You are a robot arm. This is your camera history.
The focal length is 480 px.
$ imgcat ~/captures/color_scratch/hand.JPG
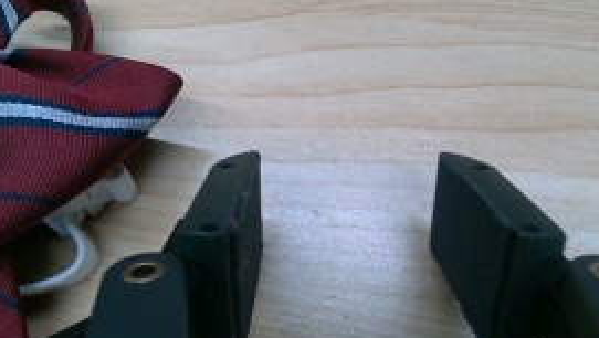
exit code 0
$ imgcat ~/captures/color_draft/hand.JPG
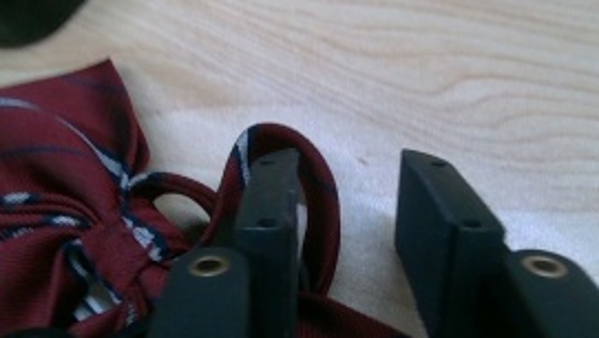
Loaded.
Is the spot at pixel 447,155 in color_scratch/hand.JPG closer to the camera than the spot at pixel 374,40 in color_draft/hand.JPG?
Yes.
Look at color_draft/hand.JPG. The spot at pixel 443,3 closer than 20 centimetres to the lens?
Yes.
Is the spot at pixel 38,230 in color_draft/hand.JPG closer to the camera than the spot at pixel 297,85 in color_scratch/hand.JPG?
Yes.
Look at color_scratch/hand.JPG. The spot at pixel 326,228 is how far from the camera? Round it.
12 centimetres.
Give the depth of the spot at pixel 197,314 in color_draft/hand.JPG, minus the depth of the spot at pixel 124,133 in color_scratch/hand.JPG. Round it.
-4 centimetres.
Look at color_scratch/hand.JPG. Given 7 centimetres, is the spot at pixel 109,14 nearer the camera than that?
No.
